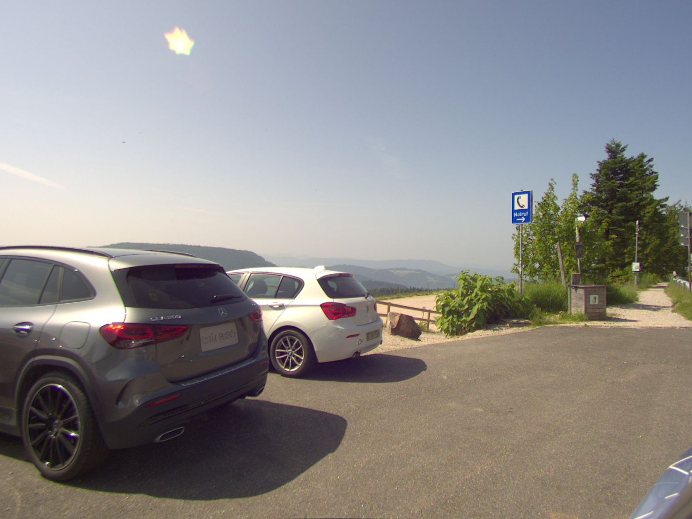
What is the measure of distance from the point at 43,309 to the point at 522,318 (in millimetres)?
10812

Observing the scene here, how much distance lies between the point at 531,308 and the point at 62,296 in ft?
39.3

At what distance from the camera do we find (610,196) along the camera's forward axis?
1401 inches

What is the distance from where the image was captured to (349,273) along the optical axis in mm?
6451

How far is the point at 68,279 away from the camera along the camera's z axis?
124 inches

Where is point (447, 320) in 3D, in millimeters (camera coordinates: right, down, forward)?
(2748, 1582, 11687)

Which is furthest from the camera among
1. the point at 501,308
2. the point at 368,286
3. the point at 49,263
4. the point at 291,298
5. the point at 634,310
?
the point at 634,310

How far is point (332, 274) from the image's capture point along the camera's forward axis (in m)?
5.92

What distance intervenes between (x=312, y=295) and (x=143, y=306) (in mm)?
2948

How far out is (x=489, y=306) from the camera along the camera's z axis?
11205 mm

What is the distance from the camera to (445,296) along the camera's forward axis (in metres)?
11.8

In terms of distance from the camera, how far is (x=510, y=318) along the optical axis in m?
11.4

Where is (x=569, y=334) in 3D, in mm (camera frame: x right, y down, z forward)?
(4633, 1489, 9009)

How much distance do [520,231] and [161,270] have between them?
1606 centimetres

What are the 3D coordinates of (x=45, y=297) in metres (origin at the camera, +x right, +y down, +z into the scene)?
(-2.27, 0.28, 3.21)

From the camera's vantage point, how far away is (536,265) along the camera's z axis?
53.5ft

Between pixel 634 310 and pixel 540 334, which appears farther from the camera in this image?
pixel 634 310

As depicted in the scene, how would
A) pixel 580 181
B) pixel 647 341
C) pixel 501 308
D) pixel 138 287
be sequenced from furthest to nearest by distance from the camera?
pixel 580 181
pixel 501 308
pixel 647 341
pixel 138 287

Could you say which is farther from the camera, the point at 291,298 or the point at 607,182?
the point at 607,182

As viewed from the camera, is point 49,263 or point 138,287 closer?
point 138,287

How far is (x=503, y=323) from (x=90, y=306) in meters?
9.89

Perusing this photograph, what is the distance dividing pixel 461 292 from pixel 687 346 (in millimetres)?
4813

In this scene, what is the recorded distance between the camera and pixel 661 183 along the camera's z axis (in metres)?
51.7
